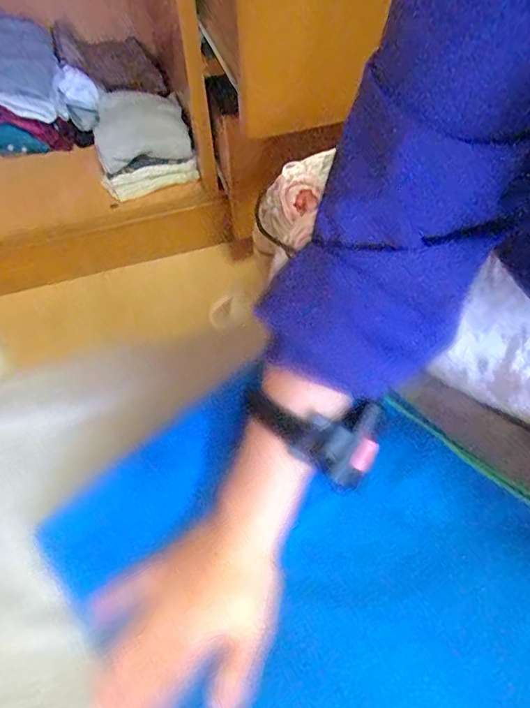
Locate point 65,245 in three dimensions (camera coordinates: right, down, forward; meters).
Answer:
(-0.406, -0.220, 0.986)

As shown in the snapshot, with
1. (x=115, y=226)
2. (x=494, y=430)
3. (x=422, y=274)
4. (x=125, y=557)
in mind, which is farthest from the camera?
(x=115, y=226)

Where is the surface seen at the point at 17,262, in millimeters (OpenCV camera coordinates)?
(-483, -177, 945)

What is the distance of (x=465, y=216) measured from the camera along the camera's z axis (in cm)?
29.4

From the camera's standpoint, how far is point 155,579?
36.4 cm

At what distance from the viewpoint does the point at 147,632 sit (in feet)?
1.136

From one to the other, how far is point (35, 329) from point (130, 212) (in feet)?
1.185

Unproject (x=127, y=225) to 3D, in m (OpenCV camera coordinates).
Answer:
(-0.290, -0.271, 1.023)

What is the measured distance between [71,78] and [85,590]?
1.086 meters

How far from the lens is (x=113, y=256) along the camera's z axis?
1041 millimetres

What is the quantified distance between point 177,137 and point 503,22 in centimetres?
93.3

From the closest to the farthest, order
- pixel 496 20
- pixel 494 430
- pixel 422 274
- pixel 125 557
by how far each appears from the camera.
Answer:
pixel 496 20 → pixel 422 274 → pixel 125 557 → pixel 494 430

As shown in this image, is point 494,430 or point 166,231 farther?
point 166,231

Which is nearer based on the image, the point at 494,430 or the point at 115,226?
the point at 494,430

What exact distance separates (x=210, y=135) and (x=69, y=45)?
43.3cm

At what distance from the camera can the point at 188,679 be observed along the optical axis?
325mm

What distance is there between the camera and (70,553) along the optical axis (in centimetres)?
36.7

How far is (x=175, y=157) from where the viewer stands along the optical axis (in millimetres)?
1036

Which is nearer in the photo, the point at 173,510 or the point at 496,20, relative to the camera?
the point at 496,20

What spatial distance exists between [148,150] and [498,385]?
868mm

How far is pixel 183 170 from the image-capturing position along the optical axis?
1022 millimetres

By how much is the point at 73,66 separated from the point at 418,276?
43.80 inches

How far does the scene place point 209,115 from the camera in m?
0.922
